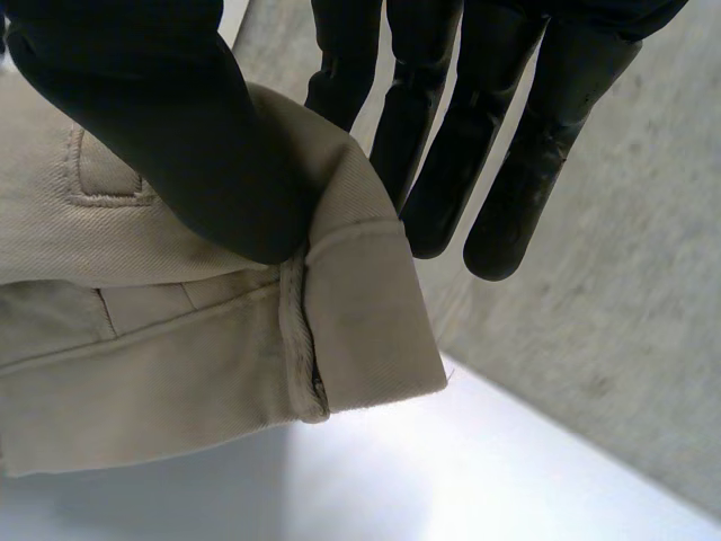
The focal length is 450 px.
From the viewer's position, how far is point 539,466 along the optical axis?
0.444 m

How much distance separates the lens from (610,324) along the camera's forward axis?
55.0cm

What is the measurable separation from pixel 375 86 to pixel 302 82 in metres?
0.143

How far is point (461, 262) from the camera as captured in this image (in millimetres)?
636

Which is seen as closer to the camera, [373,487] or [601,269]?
[373,487]

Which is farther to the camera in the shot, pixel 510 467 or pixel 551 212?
pixel 551 212

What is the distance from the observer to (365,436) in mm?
373

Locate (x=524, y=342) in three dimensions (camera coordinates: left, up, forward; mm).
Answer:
(-226, -101, 597)

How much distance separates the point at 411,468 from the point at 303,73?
650 millimetres

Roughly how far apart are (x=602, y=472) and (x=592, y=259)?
9.82 inches

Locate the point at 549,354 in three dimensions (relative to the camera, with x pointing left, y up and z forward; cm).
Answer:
(-25.4, -11.6, 58.3)

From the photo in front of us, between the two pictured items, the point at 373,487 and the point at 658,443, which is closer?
the point at 373,487

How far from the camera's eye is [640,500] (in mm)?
471

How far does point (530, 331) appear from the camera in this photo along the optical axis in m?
0.594

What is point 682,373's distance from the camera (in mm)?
517

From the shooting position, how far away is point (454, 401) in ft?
1.640

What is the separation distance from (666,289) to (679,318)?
0.037 meters
